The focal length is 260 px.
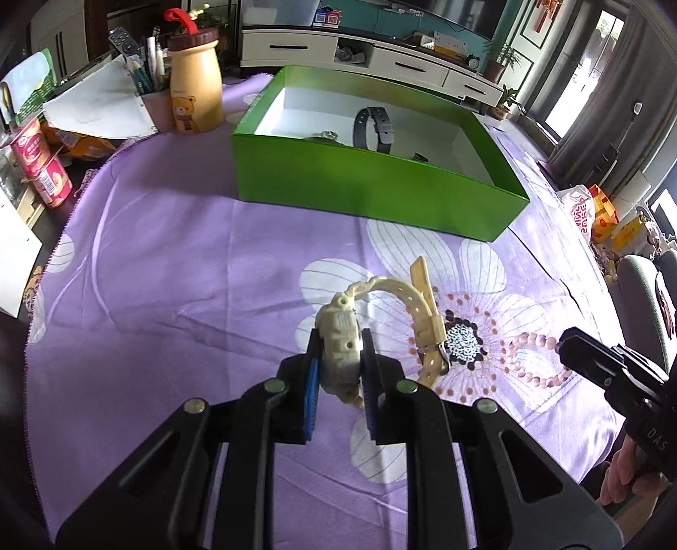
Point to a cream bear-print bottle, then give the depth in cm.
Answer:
(195, 86), 21.9 cm

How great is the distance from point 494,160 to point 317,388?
0.312 meters

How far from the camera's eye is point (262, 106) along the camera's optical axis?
8.81 inches

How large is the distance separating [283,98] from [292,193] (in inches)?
8.20

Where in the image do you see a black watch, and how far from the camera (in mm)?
(380,125), 237 mm

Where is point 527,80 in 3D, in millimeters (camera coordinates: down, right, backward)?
(-1905, 1872, -1539)

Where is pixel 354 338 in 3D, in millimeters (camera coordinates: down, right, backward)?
(26, 7, -108)

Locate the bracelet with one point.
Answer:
(530, 338)

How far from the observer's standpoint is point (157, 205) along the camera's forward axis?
20.7 cm

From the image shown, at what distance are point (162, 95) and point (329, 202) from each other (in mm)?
273

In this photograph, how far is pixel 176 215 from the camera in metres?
0.206

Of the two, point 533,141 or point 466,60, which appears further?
point 533,141

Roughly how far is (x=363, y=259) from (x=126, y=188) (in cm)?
26.8

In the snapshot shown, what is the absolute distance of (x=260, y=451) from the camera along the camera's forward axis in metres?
0.054

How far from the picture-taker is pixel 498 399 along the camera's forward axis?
0.177m

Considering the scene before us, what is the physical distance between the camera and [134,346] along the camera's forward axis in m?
0.145

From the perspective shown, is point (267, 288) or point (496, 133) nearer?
point (267, 288)

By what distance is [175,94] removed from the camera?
22.0 cm

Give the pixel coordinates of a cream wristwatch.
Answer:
(425, 306)

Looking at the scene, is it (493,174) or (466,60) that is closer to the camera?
(493,174)

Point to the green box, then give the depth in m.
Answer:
[374,189], 0.213 m

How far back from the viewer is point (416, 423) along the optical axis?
63 mm
